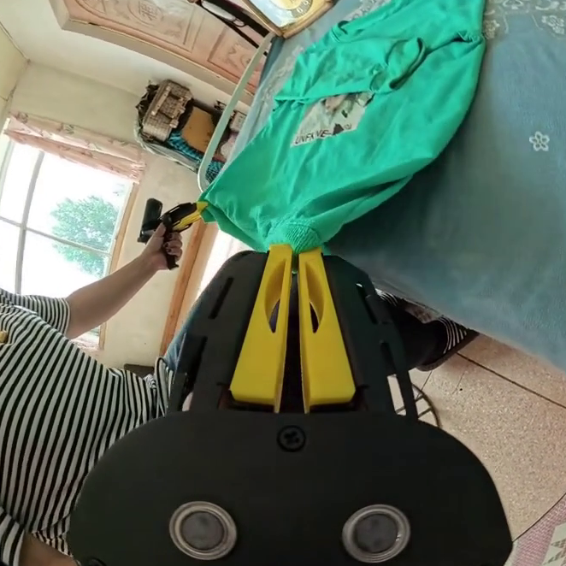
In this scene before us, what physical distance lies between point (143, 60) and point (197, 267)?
281.6 centimetres

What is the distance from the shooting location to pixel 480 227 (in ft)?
0.642

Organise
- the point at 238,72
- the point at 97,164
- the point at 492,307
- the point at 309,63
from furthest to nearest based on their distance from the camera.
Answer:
the point at 97,164 > the point at 238,72 > the point at 309,63 > the point at 492,307

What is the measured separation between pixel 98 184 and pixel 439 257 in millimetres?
3938

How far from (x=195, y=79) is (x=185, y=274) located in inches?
107.03

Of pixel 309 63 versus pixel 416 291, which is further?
pixel 309 63

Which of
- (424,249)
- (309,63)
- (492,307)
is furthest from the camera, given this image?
(309,63)

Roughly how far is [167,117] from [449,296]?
282.8cm

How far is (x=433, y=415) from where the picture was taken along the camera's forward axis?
0.694 meters

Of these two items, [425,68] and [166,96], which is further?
[166,96]

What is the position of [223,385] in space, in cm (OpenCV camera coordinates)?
(-1.7, 3.0, 6.6)

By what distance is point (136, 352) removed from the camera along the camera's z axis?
3.520 m

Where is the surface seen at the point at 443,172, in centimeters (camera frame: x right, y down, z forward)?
(19.7, -13.0, 23.0)

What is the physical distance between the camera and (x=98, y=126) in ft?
7.249

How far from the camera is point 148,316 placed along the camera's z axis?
136.88 inches

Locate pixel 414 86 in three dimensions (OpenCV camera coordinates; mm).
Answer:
(212, -307, 262)

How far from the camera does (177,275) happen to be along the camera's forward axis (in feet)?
11.373

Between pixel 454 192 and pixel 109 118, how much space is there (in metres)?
3.883

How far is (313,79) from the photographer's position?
0.508 m

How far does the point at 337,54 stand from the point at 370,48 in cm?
14.6

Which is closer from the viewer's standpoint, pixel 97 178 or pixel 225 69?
pixel 225 69

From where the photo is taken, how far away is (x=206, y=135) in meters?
2.388

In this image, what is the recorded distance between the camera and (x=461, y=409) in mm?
620
